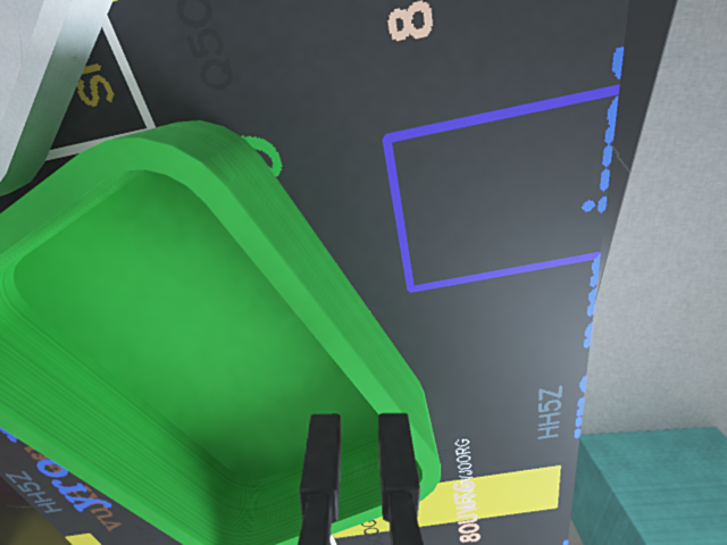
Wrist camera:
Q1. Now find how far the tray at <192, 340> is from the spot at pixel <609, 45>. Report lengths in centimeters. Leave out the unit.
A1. 19.0

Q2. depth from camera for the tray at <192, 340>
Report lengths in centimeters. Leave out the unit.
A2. 16.3

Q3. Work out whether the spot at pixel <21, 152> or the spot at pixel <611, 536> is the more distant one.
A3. spot at pixel <611, 536>

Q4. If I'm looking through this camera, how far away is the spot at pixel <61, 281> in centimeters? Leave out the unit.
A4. 14.8

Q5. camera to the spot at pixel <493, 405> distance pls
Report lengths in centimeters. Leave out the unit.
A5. 19.1

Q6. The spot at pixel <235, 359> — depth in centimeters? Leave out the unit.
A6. 16.9

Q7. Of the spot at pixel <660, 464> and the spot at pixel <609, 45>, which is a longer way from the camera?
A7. spot at pixel <660, 464>

